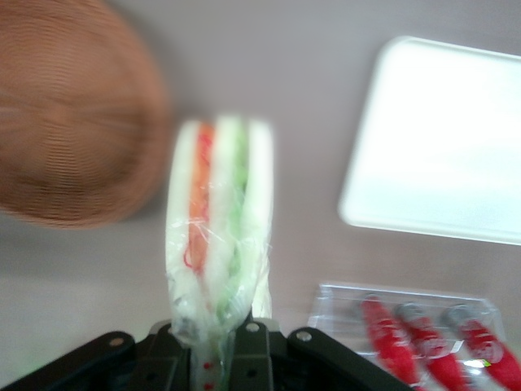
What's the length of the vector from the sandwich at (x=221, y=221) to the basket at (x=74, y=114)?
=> 15 inches.
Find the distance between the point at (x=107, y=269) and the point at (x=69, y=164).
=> 7 inches.
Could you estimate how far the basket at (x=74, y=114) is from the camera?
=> 16 inches.
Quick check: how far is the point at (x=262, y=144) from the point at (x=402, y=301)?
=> 21 inches.
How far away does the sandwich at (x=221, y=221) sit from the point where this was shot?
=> 5 inches.
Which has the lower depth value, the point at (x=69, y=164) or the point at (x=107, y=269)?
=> The point at (x=69, y=164).
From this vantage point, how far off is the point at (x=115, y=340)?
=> 4 inches.
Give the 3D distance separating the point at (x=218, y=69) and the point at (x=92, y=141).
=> 8 inches.
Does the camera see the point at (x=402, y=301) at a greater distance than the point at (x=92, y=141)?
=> Yes.
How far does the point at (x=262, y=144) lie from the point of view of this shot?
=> 5 inches.
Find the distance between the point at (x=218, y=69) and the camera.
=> 16 inches.
